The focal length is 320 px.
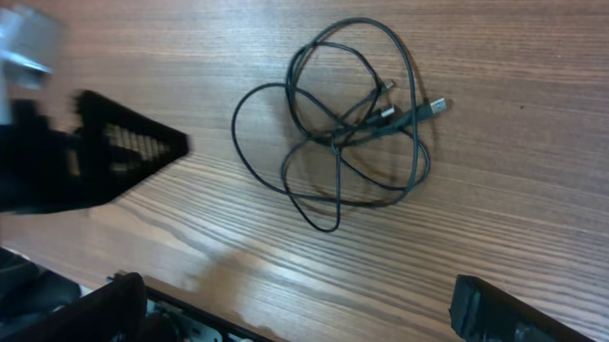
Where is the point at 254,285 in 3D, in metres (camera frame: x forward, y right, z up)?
(0.427, -0.067, -0.153)

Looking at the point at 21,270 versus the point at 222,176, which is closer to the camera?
the point at 222,176

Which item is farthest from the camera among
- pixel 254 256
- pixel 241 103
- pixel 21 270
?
pixel 21 270

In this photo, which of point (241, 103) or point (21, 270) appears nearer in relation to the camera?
point (241, 103)

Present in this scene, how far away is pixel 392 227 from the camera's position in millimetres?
339

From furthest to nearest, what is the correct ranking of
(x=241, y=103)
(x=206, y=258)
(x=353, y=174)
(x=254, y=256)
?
(x=206, y=258), (x=254, y=256), (x=241, y=103), (x=353, y=174)

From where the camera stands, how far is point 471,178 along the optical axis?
302 mm

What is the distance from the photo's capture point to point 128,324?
3.33 inches

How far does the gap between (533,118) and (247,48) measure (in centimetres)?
30.1

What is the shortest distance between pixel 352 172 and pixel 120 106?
227mm

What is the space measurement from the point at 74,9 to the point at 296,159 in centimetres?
43.5

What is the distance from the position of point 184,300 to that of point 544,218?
471 mm

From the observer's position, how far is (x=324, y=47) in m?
0.341

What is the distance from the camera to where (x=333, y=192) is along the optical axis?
1.184ft

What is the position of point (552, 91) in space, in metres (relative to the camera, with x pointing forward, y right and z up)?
(0.267, 0.207, 0.066)

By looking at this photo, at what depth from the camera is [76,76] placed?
1.684ft

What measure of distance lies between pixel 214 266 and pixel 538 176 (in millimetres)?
394

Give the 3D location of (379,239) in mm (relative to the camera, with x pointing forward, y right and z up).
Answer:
(347, 81, -73)

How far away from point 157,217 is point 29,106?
32.9 centimetres

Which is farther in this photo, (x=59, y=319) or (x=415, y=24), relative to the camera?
(x=415, y=24)

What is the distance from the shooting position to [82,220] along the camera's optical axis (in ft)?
1.852

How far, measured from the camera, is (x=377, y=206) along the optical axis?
34.2cm

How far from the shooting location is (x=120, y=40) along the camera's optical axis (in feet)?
1.516
